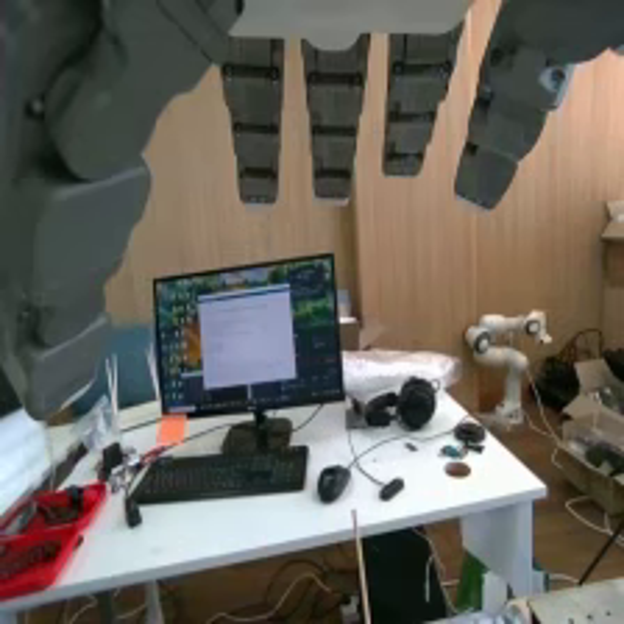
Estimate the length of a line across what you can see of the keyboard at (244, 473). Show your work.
Real span ≈ 43.6 cm
Edges: (139, 482), (305, 468)
Apparent span = √((305 − 139)² + (482 − 468)²) = 167 px
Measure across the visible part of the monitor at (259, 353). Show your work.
Real span ≈ 52.1 cm
Edges: (160, 362), (338, 346)
Apparent span = √((338 − 160)² + (362 − 346)²) = 179 px
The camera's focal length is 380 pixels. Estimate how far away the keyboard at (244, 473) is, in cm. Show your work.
Distance from the camera = focal length × real span / apparent span = 380 × 43.6 / 167 = 99.2 cm
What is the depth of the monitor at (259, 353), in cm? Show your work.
Distance from the camera = focal length × real span / apparent span = 380 × 52.1 / 179 = 110.6 cm
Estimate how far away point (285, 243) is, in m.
2.755
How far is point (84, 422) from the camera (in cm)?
109.5
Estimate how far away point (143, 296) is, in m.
2.669
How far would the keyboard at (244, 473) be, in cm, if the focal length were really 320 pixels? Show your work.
Distance from the camera = focal length × real span / apparent span = 320 × 43.6 / 167 = 83.5 cm
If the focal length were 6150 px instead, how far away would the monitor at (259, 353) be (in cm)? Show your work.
Distance from the camera = focal length × real span / apparent span = 6150 × 52.1 / 179 = 1790.0 cm
